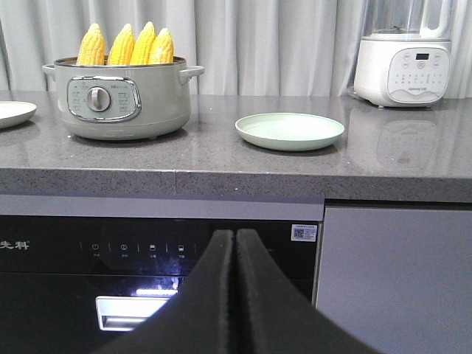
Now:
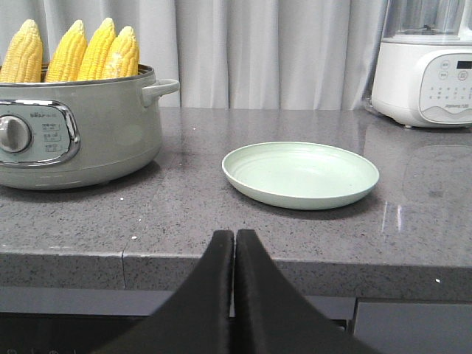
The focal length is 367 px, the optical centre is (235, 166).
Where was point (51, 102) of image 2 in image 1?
[123, 78]
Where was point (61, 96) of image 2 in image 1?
[129, 75]
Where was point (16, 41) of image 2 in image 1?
[87, 39]
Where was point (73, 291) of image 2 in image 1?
[142, 197]
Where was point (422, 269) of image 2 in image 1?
[362, 178]
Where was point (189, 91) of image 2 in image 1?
[205, 81]
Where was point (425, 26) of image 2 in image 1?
[394, 27]
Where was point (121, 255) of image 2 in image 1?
[174, 171]
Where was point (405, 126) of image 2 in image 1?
[378, 106]
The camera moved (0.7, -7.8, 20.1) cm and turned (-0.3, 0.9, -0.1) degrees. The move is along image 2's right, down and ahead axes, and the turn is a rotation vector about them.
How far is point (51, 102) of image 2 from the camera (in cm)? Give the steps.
Match in image 1: (123, 78)
Lens distortion: small
With the camera's turn undone = (123, 78) rotated by (0.3, -0.9, 0.1) degrees = (117, 75)
Shift in x = 117 - 51 = 66 px
Pixels from centre = 117 - 235 = -118 px
Depth = (focal length * move right - pixels from centre * move ahead) / shift = (367 * 0.7 - (-118) * 20.1) / 66 = (256.9 - (-2371.8)) / 66 = 2628.7 / 66 = 39.8 cm
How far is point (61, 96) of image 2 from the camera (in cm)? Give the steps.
Match in image 1: (129, 75)
Lens distortion: small
With the camera's turn undone = (129, 75) rotated by (0.3, -0.9, 0.1) degrees = (123, 72)
Shift in x = 123 - 61 = 62 px
Pixels from centre = 123 - 235 = -112 px
Depth = (focal length * move right - pixels from centre * move ahead) / shift = (367 * 0.7 - (-112) * 20.1) / 62 = (256.9 - (-2251.2)) / 62 = 2508.1 / 62 = 40.5 cm
